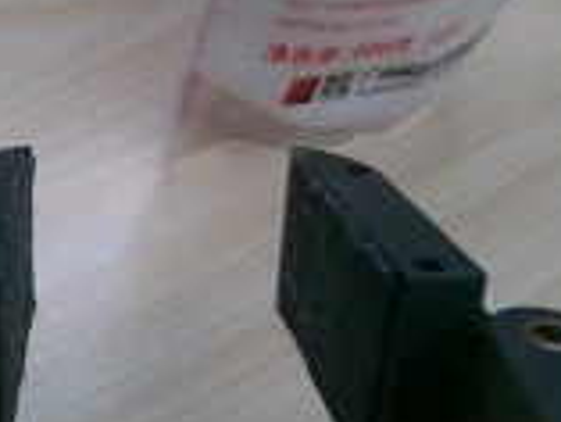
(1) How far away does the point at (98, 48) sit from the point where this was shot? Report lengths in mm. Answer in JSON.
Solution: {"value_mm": 217}
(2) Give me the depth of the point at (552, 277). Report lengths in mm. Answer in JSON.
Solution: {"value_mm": 211}
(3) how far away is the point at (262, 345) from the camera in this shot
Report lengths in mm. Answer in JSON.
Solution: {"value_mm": 174}
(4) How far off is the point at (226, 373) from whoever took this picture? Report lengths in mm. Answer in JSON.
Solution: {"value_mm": 167}
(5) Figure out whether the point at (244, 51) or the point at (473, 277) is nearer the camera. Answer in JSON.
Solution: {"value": "point at (473, 277)"}
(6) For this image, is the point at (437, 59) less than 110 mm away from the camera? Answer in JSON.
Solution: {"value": false}
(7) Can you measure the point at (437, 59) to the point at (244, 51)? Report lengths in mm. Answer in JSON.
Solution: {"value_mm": 55}
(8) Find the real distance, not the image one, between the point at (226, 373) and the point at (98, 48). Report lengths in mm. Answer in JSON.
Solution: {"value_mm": 103}
